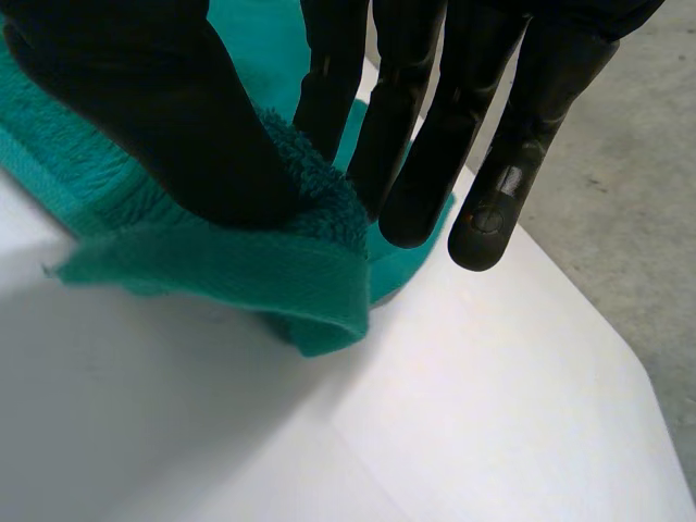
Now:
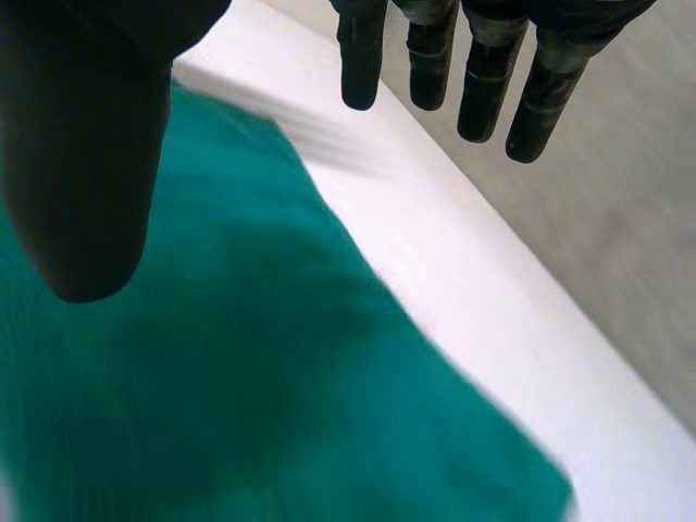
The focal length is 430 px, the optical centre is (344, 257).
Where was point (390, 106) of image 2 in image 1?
out of view
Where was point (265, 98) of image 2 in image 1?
out of view
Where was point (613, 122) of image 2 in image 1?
out of view
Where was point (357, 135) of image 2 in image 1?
out of view
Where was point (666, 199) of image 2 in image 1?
out of view
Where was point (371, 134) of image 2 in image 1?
out of view
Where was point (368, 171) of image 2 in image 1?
out of view
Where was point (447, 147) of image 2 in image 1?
out of view
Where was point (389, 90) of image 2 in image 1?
out of view
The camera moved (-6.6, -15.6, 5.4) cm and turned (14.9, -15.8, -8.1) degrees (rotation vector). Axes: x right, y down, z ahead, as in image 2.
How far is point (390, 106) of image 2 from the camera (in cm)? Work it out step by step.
Match in image 1: out of view, so can't triangulate
Estimated depth ≈ 75.8 cm
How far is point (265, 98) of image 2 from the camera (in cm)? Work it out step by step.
Match in image 1: out of view, so can't triangulate
Estimated depth ≈ 50.3 cm
